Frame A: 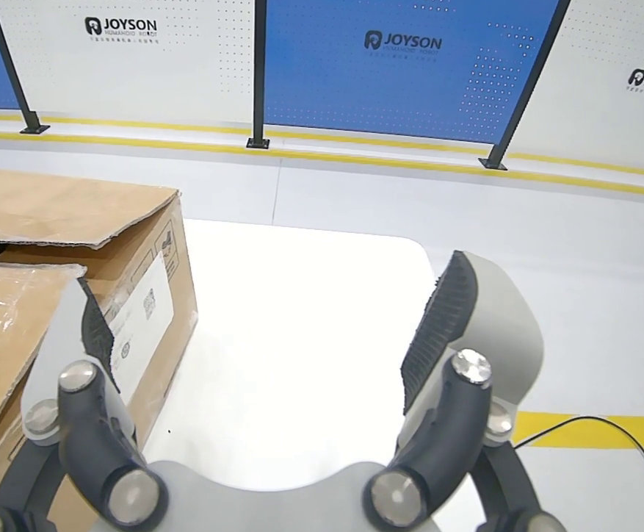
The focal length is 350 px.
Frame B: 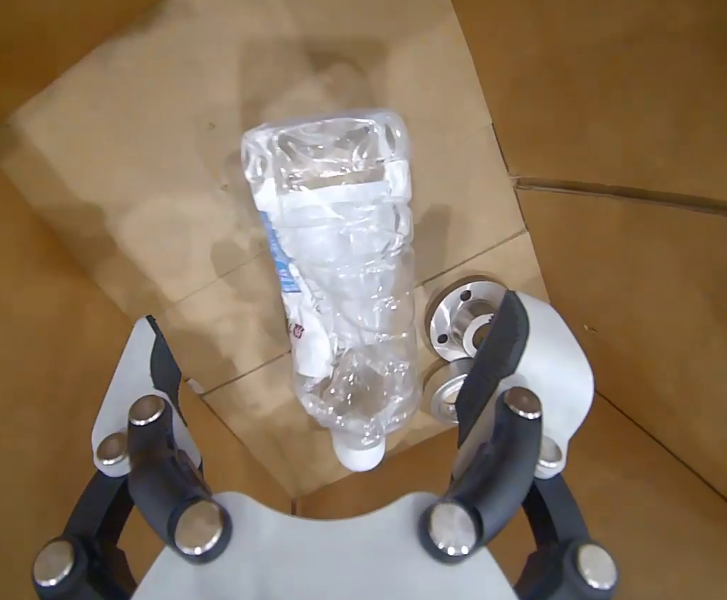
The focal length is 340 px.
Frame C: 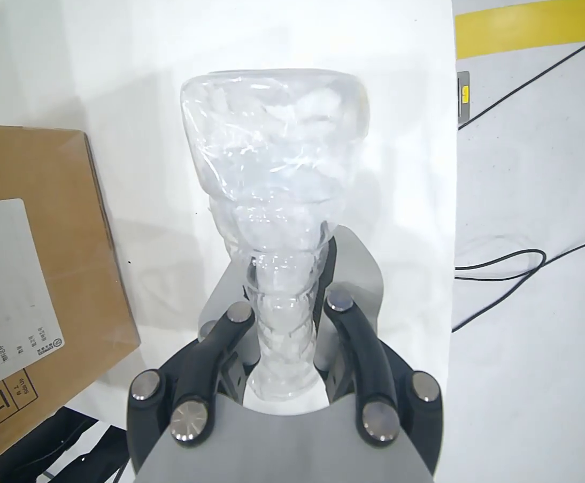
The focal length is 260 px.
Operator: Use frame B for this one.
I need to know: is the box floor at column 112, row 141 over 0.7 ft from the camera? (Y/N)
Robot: N
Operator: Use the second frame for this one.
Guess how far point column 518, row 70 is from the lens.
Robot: about 0.5 ft
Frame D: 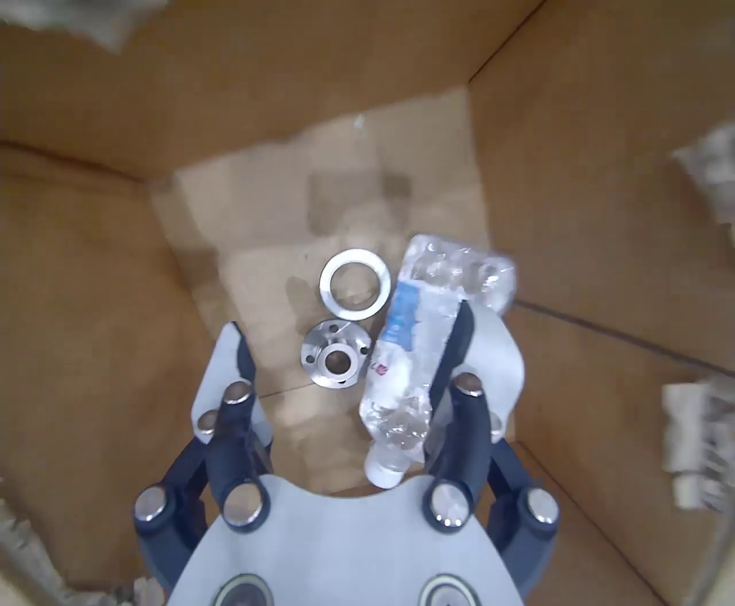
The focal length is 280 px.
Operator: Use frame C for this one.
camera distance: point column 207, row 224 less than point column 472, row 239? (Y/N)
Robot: Y
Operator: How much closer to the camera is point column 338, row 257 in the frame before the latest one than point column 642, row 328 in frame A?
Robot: 4.2 ft
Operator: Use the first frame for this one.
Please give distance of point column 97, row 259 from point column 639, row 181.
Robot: about 10.2 ft
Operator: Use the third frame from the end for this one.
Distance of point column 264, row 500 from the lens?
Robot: about 0.7 ft
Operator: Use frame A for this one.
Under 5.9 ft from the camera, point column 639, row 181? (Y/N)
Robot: N
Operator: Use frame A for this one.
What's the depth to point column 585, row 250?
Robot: about 5.6 ft
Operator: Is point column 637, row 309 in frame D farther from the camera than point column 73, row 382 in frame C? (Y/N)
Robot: N
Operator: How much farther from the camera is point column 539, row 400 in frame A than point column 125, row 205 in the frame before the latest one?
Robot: 2.8 ft
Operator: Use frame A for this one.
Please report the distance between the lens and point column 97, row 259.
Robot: about 0.7 ft
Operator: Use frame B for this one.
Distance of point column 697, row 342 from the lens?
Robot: about 0.4 ft
